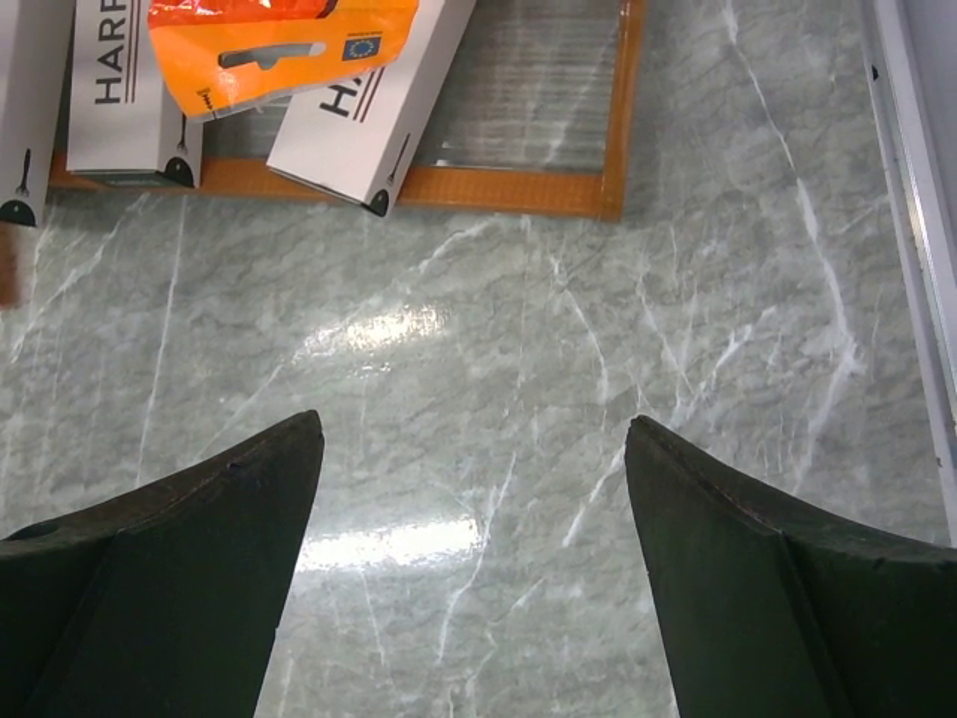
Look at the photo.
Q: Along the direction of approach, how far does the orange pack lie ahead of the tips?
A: 7.2 cm.
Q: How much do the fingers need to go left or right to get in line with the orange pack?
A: Left by 6.2 cm.
